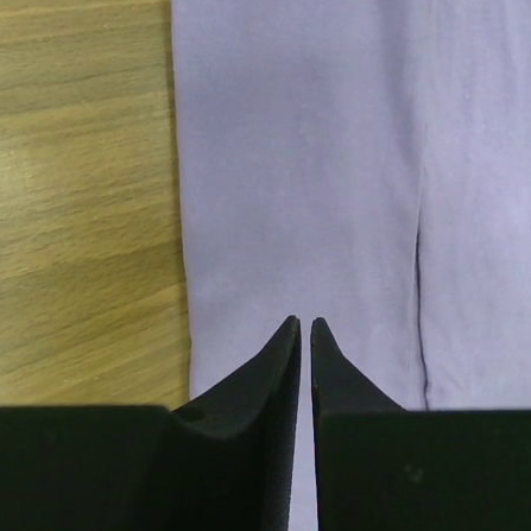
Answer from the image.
**Question:** Does reaching the lavender cloth located at 380,128 mean moving the hand left or right?
**Answer:** right

**Question:** What forward distance along the gripper's axis separates the fingertips from the lavender cloth located at 380,128, in centimetres? Number only.
**Answer:** 10.6

